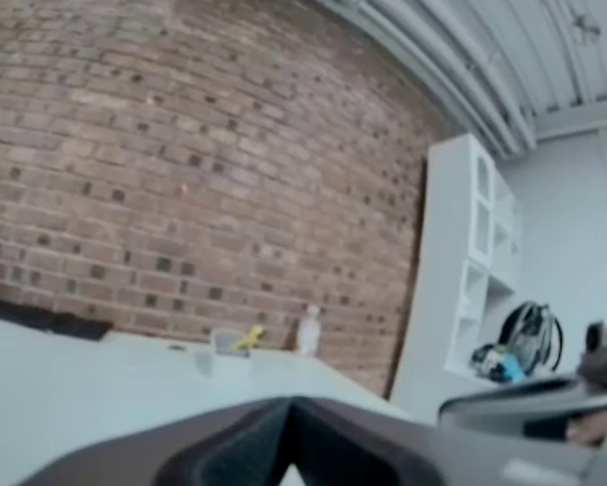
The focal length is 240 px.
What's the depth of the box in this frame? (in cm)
56.4 cm
